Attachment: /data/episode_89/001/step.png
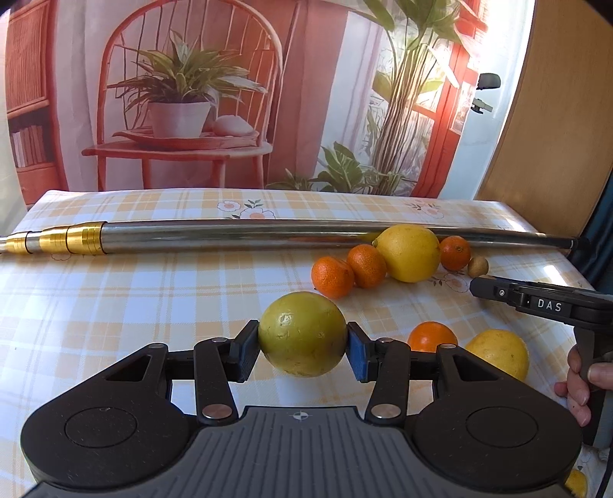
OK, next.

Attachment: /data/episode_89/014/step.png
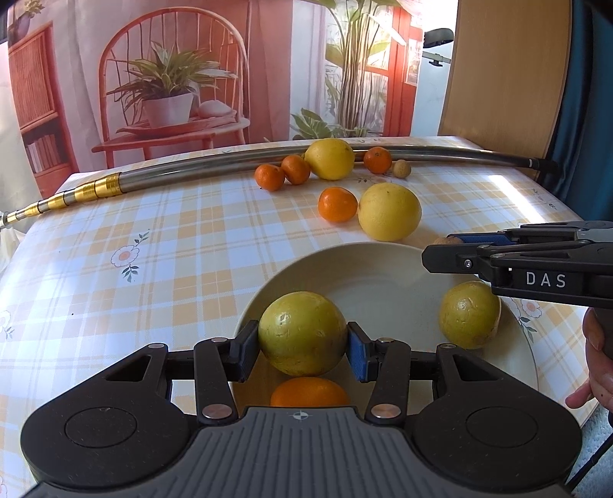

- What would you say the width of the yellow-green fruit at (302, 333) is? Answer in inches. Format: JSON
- {"result_in": 1.7}
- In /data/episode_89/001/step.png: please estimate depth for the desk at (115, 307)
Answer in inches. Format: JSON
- {"result_in": 7.3}
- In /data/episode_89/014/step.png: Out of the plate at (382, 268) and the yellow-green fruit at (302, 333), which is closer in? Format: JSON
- {"result": "yellow-green fruit"}
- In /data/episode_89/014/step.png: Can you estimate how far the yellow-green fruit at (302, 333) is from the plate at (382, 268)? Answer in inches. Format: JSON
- {"result_in": 4.7}
